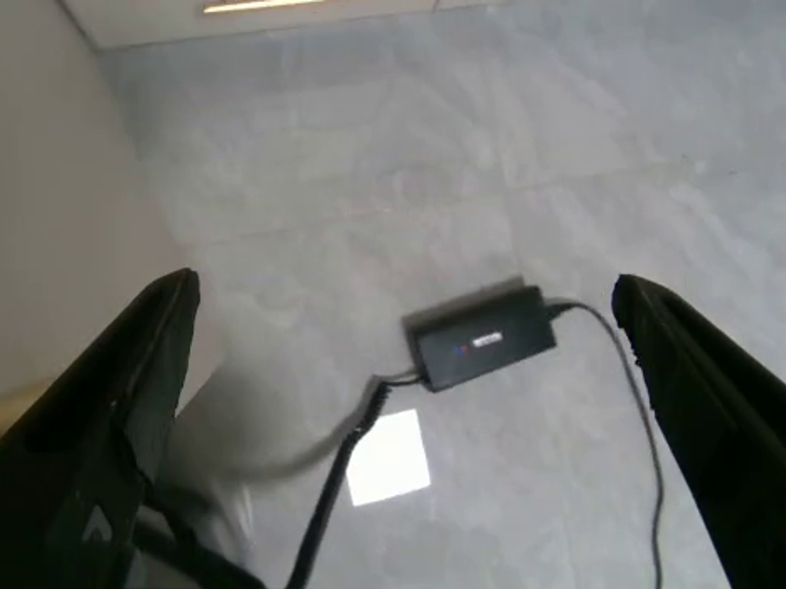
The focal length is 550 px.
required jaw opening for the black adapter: 100mm
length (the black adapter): 203mm
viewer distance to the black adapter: 775mm
